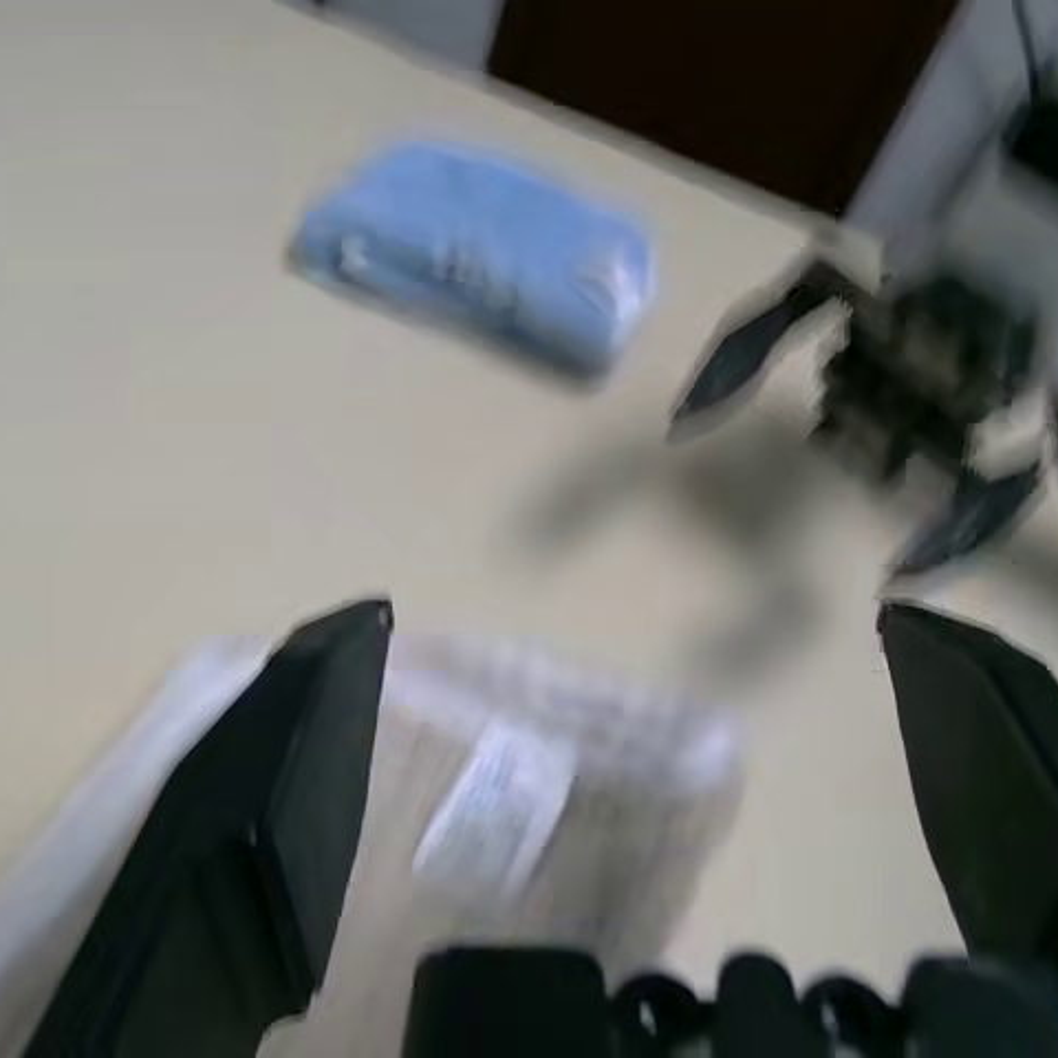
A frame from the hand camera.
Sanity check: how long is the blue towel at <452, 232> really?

15.6cm, roughly.

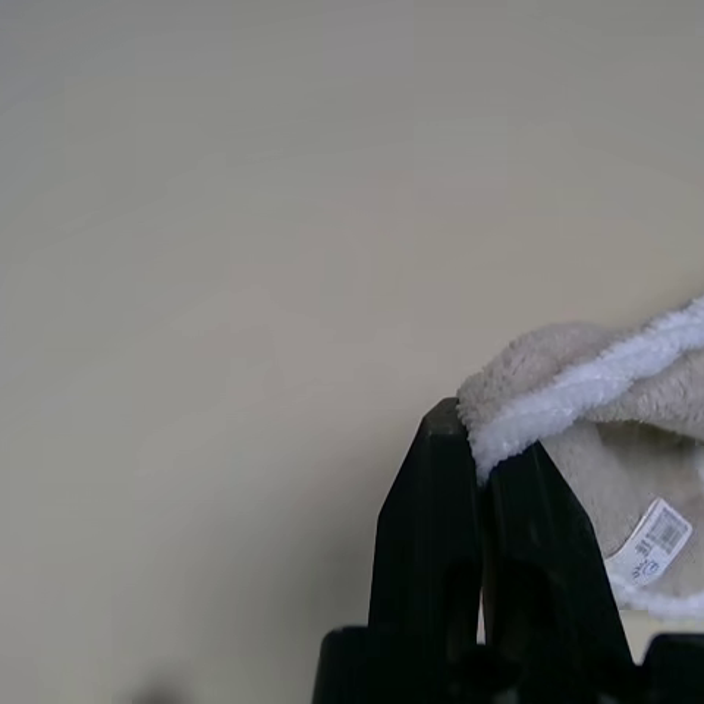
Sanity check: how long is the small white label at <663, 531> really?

3.3cm, roughly.

